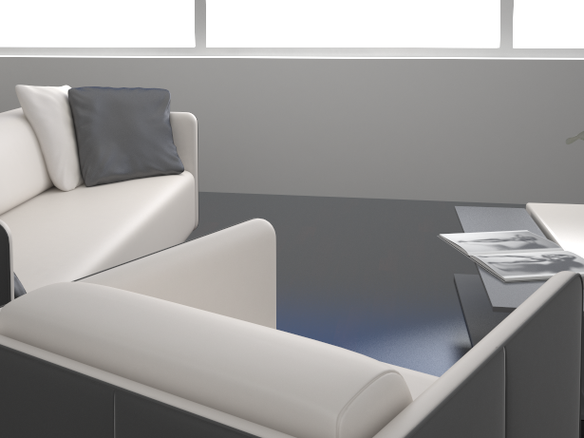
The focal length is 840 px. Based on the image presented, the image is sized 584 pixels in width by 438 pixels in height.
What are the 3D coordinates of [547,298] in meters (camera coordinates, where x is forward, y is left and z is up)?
(1.53, -0.44, -0.13)

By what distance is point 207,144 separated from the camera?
5374 mm

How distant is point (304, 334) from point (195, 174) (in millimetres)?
1338

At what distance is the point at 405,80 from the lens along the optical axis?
5.10m

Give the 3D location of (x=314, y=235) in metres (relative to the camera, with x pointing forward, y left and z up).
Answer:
(4.45, -0.12, -0.08)

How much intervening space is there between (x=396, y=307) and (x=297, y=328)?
1.49 ft

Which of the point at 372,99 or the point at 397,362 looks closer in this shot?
the point at 397,362

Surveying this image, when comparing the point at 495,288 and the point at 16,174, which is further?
the point at 16,174

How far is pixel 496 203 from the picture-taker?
519 centimetres

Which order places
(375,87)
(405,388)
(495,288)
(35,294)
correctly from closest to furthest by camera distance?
(405,388)
(35,294)
(495,288)
(375,87)

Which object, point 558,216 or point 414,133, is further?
point 414,133

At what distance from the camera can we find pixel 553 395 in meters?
1.56

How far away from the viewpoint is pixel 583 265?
9.40ft

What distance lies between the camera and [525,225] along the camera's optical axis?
11.2 ft

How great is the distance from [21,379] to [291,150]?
4.12 meters

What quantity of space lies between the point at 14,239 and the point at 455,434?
2.10m

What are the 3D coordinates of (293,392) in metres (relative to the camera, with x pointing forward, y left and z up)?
(1.07, 0.00, -0.21)

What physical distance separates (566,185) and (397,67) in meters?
1.21

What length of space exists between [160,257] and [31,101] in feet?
7.27

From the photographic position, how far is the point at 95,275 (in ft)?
5.28

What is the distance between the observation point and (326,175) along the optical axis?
5.32m

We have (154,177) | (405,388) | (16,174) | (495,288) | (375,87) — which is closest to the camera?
(405,388)

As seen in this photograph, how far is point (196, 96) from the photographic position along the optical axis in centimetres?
531
